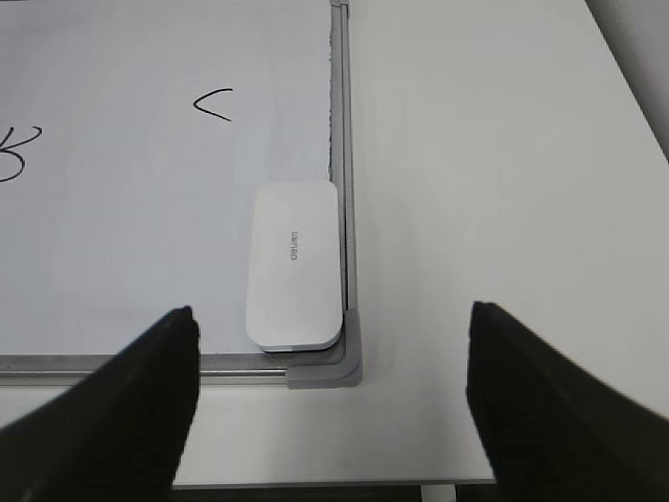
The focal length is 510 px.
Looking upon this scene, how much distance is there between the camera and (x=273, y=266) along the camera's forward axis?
363mm

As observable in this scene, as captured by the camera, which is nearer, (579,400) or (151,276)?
(579,400)

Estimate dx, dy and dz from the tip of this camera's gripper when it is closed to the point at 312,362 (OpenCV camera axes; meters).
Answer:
(-0.015, 0.058, 0.206)

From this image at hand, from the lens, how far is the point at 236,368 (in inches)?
12.91

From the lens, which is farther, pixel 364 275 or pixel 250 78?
pixel 250 78

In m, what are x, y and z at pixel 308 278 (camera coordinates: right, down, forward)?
(-0.019, 0.033, 0.355)

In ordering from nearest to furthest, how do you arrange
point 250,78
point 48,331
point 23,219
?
point 48,331 < point 23,219 < point 250,78

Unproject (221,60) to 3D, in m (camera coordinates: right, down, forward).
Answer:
(-0.115, -0.171, 0.512)

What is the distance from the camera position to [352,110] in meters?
0.478

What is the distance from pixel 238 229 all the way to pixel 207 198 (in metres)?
0.043

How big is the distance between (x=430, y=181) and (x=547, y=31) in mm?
249

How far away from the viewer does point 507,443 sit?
0.320ft

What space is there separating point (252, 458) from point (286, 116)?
0.285 meters

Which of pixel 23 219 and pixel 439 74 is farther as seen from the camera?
pixel 439 74

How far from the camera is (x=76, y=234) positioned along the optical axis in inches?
15.52

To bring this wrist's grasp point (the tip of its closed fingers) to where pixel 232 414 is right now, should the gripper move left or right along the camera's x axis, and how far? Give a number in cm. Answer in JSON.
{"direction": "left", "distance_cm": 6.4}

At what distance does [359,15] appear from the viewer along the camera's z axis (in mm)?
563

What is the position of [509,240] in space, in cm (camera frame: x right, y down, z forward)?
(13.2, 0.6, 39.3)

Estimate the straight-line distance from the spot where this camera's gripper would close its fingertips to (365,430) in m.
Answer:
0.216

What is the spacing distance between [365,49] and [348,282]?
0.276 meters

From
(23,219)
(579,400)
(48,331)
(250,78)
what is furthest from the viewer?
(250,78)

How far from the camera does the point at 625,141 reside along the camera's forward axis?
0.452m

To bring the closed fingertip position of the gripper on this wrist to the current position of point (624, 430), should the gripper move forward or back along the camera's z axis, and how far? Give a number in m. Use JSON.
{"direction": "back", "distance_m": 0.051}

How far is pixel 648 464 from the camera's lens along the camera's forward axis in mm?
62

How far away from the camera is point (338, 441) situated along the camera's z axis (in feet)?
1.019

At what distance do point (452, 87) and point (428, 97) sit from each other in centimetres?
2.8

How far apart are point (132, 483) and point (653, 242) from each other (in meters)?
0.411
